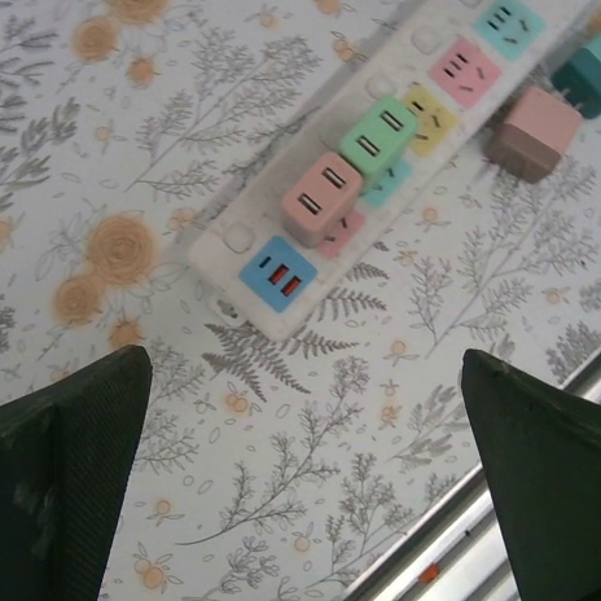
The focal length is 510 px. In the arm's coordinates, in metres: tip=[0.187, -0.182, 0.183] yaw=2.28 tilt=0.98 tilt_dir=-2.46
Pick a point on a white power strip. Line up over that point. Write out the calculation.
White power strip: pixel (478, 36)
Spot straight below the gripper: (296, 354)
Error right in the image ≈ 0.112 m
Error up in the image ≈ 0.194 m
Image right, in the arm's axes = (cos(yaw), sin(yaw)) = (cos(2.28), sin(2.28)) = (-0.651, 0.759)
Image up, in the arm's axes = (-sin(yaw), cos(yaw)) = (-0.759, -0.651)
Move = error right × image right + error up × image up = 0.112 × (-0.651, 0.759) + 0.194 × (-0.759, -0.651) = (-0.220, -0.041) m
Target = tip + move = (0.187, -0.182) + (-0.220, -0.041) = (-0.033, -0.223) m
Length of the move = √((-0.220)² + (-0.041)²) = 0.224 m
Lined up before the move (within 0.02 m)? 0.224 ≥ 0.02, so no
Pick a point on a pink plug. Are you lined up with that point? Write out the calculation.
Pink plug: pixel (323, 196)
Spot straight below the gripper: (296, 354)
Error right in the image ≈ 0.013 m
Error up in the image ≈ 0.078 m
Image right, in the arm's axes = (cos(yaw), sin(yaw)) = (cos(2.28), sin(2.28)) = (-0.651, 0.759)
Image up, in the arm's axes = (-sin(yaw), cos(yaw)) = (-0.759, -0.651)
Move = error right × image right + error up × image up = 0.013 × (-0.651, 0.759) + 0.078 × (-0.759, -0.651) = (-0.068, -0.041) m
Target = tip + move = (0.187, -0.182) + (-0.068, -0.041) = (0.119, -0.223) m
Length of the move = √((-0.068)² + (-0.041)²) = 0.079 m
Lined up (within 0.02 m)? 0.079 ≥ 0.02, so no
